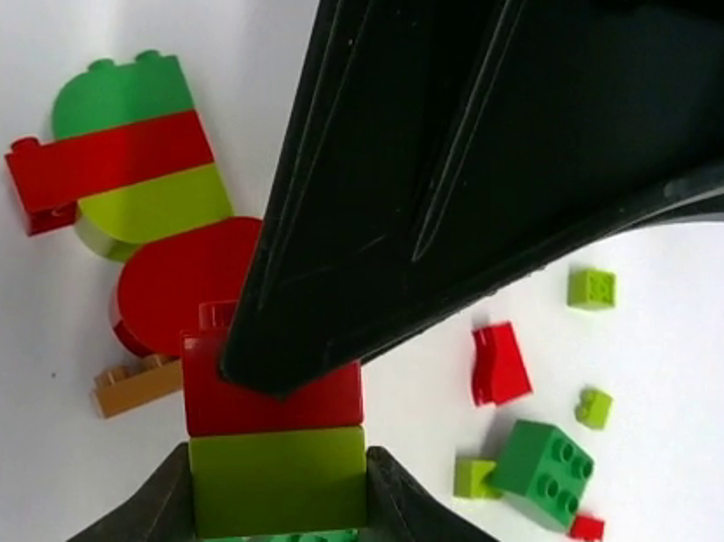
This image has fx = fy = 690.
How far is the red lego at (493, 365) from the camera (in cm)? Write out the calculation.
Real span ~ 3.3 cm
Edges: (482, 328), (505, 403)
Span in pixels = sqrt((505 - 482)**2 + (403 - 328)**2) = 78 px
Distance = focal length * real span / span in pixels = 690 * 3.3 / 78 = 29.2 cm
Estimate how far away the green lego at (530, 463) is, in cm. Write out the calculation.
Real span ~ 3.7 cm
Edges: (502, 449), (583, 490)
Span in pixels = sqrt((583 - 502)**2 + (490 - 449)**2) = 91 px
Distance = focal length * real span / span in pixels = 690 * 3.7 / 91 = 28.1 cm
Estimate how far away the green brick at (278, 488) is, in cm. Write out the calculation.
Real span ~ 1.8 cm
Edges: (275, 432), (282, 533)
Span in pixels = sqrt((282 - 275)**2 + (533 - 432)**2) = 101 px
Distance = focal length * real span / span in pixels = 690 * 1.8 / 101 = 12.3 cm
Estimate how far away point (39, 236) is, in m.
0.236
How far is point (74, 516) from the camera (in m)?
0.233
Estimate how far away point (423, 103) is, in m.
0.099
